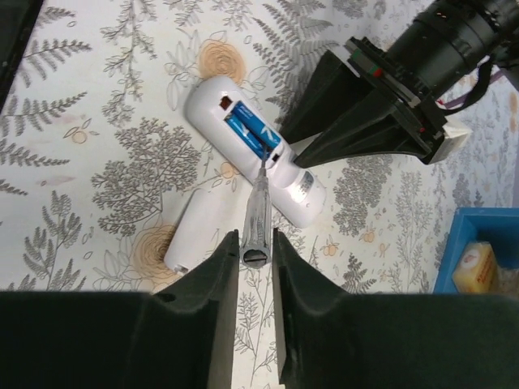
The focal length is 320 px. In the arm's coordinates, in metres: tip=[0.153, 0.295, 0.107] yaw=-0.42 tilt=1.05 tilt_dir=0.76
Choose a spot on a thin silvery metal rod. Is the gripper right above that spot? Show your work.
Thin silvery metal rod: pixel (258, 212)
Where the gripper would land: (256, 239)
Gap right in the picture ≈ 0.002 m
Gap up in the picture ≈ 0.012 m
Picture right, in the arm's axes = (cos(yaw), sin(yaw)) = (cos(-0.42), sin(-0.42)) = (0.913, -0.408)
Picture up, in the arm's axes = (-sin(yaw), cos(yaw)) = (0.408, 0.913)
Move = gap right * picture right + gap up * picture up = 0.002 * (0.913, -0.408) + 0.012 * (0.408, 0.913) = (0.007, 0.010) m
Target = tip + move = (0.153, 0.295) + (0.007, 0.010) = (0.160, 0.305) m
Distance to move = sqrt(0.007^2 + 0.010^2) = 0.012 m
Lined up (within 0.02 m)? 0.012 < 0.02, so yes
